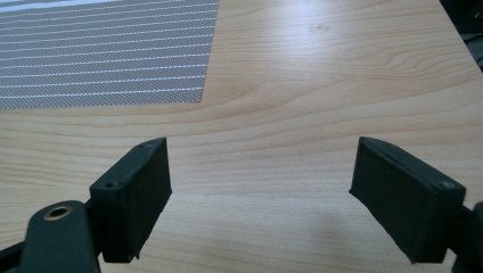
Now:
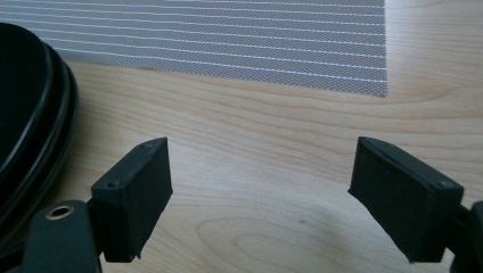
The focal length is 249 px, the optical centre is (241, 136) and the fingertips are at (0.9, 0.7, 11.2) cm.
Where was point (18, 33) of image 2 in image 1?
out of view
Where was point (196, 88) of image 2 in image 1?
[34, 122]
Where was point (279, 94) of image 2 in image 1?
[109, 116]
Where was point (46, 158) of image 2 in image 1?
out of view
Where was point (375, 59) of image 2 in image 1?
[198, 68]
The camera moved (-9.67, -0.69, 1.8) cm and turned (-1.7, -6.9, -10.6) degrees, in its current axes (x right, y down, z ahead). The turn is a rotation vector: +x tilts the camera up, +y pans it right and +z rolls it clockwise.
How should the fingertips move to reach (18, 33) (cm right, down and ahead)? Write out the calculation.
Same point in image 1: out of view, so can't triangulate
Depth ≈ 16.9 cm
Right of the camera = (x − centre x) × depth ÷ focal length = (18 − 241) × 16.9 ÷ 249 = -15.1 cm
Down from the camera = (y − centre y) × depth ÷ focal length = (33 − 136) × 16.9 ÷ 249 = -7.0 cm
From the fingertips = (right, down, depth) − fingertips = (-15.1, -7.0, 16.9) − (0.9, 0.7, 11.2) = (-16.0, -7.7, 5.7) cm
Would closing now pinch that exact spot? no
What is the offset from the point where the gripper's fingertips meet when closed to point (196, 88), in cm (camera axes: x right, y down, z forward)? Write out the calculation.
Same point in image 1: (34, 122)
Lens distortion: small
Without the rotation = (34, 122) rotated by (1.7, 6.9, 10.6) degrees = (86, 84)
Shift in x = 86 − 196 = -110 px
Pixels from centre = 86 − 241 = -155 px
Depth = (focal length × move right − pixels from centre × move ahead) ÷ shift = (249 × (-9.67) − (-155) × 1.8) ÷ (-110) = (-2407.83 − (-279)) ÷ (-110) = -2128.83 ÷ (-110) = 19.4 cm
Right of the camera = (x − centre x) × depth ÷ focal length = (196 − 241) × 19.4 ÷ 249 = -3.5 cm
Down from the camera = (y − centre y) × depth ÷ focal length = (88 − 136) × 19.4 ÷ 249 = -3.7 cm
From the fingertips = (right, down, depth) − fingertips = (-3.5, -3.7, 19.4) − (0.9, 0.7, 11.2) = (-4.4, -4.4, 8.2) cm
Would closing now pinch that exact spot? no
